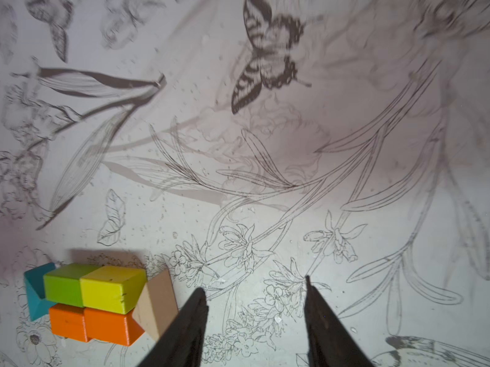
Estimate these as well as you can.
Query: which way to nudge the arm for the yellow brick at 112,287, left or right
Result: left
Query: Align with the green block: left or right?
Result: left
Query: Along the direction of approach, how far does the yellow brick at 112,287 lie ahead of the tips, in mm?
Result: around 75 millimeters
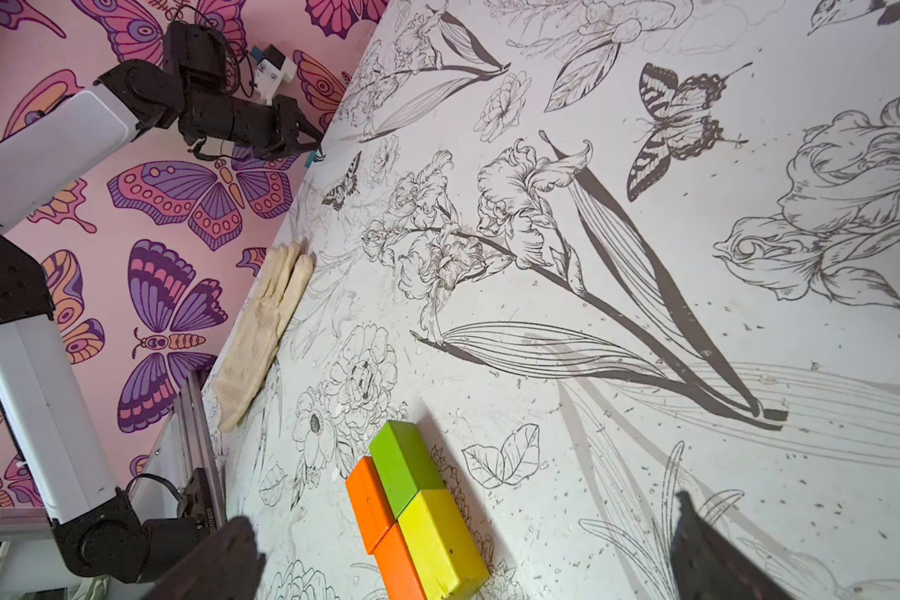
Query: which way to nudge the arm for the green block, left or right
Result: left
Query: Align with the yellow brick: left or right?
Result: left
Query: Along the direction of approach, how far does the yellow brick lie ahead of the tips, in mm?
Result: around 108 millimeters
